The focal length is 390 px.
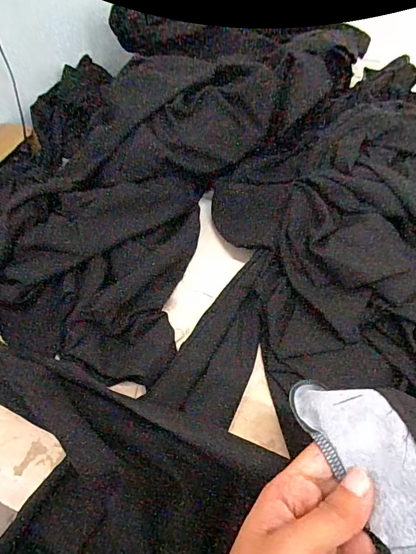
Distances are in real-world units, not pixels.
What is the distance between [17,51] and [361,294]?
0.686 m

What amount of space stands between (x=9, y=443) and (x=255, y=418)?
0.820ft

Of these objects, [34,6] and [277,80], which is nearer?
[277,80]

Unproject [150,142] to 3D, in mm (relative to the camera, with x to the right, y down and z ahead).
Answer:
(-78, -176, 541)

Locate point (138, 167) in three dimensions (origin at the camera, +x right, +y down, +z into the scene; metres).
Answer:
(-0.092, -0.142, 0.531)

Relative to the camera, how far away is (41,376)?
1.317 feet

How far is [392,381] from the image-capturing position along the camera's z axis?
0.388 metres

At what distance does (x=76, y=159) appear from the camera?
1.897 ft

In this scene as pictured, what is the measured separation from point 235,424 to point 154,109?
426 millimetres

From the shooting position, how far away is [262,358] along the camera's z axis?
42.9cm

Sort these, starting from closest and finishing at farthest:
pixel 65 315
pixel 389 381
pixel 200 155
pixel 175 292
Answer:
1. pixel 389 381
2. pixel 65 315
3. pixel 175 292
4. pixel 200 155

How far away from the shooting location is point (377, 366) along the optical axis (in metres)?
0.398

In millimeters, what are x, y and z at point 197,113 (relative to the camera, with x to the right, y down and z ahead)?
(-16, -228, 585)

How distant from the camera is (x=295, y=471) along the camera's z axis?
8.41 inches

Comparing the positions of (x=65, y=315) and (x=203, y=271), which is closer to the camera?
(x=65, y=315)

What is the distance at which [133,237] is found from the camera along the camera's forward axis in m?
0.497

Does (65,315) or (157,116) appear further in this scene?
(157,116)

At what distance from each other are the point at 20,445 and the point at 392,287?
0.411 m

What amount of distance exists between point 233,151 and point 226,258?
158 millimetres

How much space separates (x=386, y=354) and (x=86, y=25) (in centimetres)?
85.0

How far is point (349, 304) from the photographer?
428 millimetres

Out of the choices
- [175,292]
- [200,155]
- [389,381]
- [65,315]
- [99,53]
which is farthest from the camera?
[99,53]

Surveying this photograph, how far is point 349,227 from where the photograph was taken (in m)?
0.452
